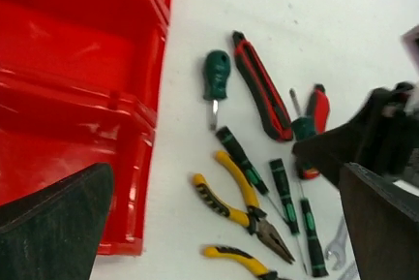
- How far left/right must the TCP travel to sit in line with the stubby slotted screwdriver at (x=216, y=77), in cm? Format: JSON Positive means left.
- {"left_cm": 2.1}
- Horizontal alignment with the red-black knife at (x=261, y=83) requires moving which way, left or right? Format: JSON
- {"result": "right"}
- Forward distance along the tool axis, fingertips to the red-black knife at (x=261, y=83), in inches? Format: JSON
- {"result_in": 10.6}
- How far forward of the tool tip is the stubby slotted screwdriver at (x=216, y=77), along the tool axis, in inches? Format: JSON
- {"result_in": 9.6}
